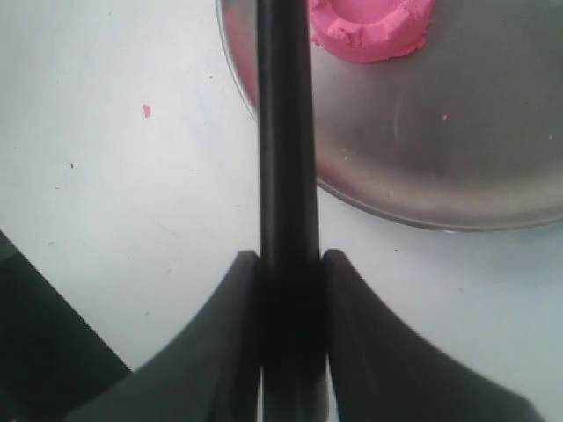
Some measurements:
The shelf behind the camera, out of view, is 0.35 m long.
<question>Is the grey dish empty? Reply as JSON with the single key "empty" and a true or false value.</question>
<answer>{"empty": false}</answer>
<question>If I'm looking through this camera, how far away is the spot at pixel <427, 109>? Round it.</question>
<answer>23 cm</answer>
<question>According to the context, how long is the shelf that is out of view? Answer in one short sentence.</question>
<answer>The shelf is 0.35 m long.</answer>
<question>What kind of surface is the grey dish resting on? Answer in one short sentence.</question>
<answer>It is resting on a plain white surface.</answer>
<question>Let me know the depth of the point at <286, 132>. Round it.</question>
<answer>11 cm</answer>
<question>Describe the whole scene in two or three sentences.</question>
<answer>A long, black, stick-like object runs from the top of the view down between two dark gripper fingers. Behind it, a grey metallic dish holding a bright pink, rounded item sits on a white surface, with a small pink speck nearby. A dark area fills the lower-left corner.</answer>
